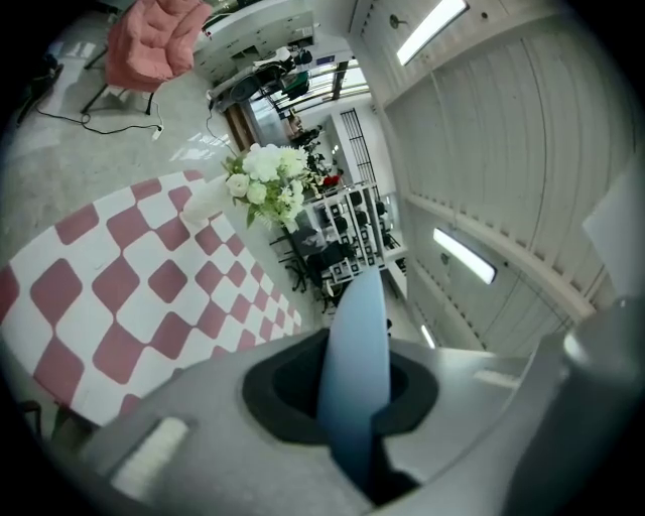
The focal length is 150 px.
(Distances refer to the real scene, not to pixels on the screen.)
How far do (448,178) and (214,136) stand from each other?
334.1cm

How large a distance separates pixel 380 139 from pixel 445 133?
14.770 ft

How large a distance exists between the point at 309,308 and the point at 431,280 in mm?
2956

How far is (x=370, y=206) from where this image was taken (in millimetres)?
2793

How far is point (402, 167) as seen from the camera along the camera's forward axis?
2806 mm

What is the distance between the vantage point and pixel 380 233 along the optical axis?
305.2 centimetres

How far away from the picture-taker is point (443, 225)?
2.315m

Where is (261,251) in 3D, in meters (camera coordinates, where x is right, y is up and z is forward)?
(-0.934, 0.062, 1.957)

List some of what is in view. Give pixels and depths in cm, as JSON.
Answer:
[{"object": "plate", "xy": [356, 373], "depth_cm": 7.1}, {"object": "bouquet", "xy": [265, 185], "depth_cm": 26.1}]

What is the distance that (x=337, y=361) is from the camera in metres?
0.082

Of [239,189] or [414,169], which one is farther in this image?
[414,169]

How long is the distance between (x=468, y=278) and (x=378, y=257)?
1.945 m

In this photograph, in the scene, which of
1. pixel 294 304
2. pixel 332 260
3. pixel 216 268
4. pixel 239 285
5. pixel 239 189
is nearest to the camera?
pixel 239 189

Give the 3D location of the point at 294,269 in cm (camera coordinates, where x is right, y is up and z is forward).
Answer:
(-62.8, -24.0, 263.0)

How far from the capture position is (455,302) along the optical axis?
2.580 m

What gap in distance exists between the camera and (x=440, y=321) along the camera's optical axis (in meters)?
3.149

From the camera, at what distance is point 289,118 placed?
4.295 metres

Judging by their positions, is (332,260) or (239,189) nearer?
(239,189)
